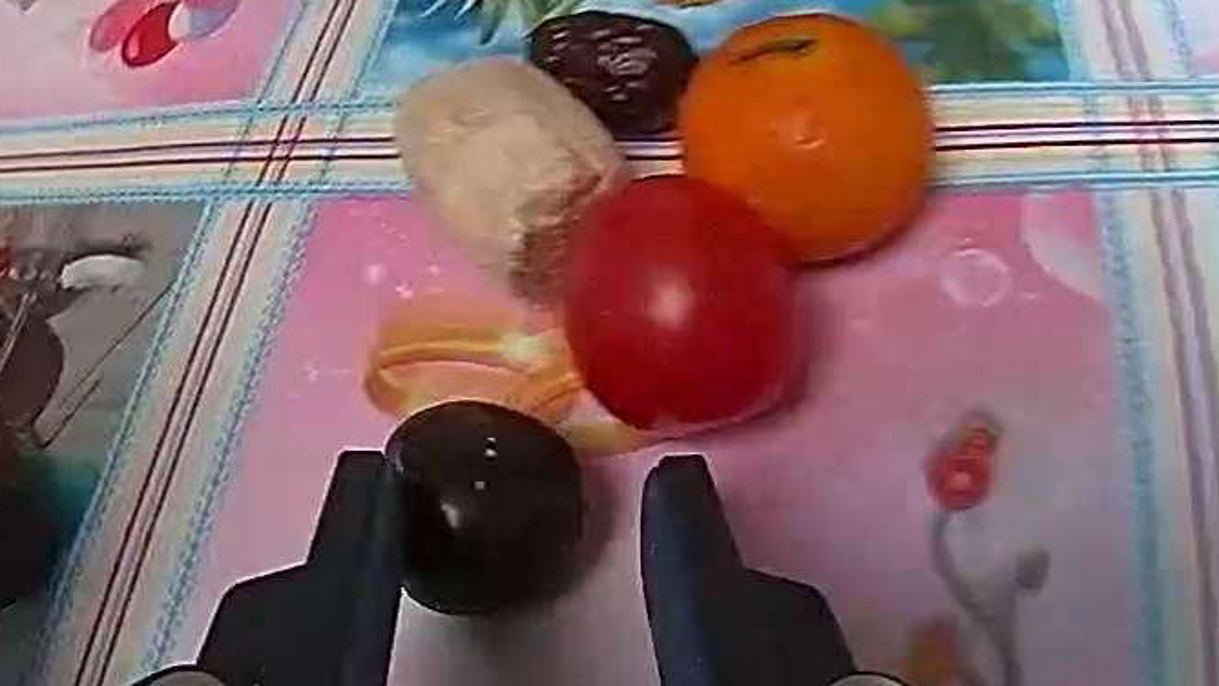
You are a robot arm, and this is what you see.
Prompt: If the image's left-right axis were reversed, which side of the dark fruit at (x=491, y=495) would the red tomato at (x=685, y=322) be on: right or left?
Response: left

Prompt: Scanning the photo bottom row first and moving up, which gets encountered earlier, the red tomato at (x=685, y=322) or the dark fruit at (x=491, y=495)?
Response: the dark fruit

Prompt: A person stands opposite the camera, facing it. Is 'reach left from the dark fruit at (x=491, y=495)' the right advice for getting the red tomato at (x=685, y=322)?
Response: yes

